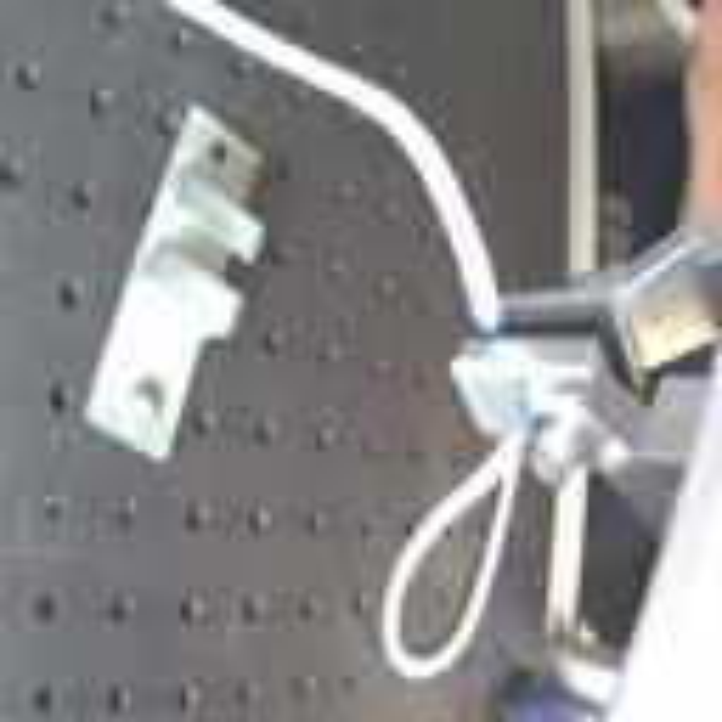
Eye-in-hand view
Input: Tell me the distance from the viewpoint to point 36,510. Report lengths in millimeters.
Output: 168
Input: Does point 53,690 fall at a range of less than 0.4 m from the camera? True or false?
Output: True.
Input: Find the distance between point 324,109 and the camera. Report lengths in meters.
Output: 0.235
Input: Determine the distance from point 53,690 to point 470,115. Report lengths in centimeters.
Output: 26.1
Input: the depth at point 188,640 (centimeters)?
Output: 19.8
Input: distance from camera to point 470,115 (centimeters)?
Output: 28.7
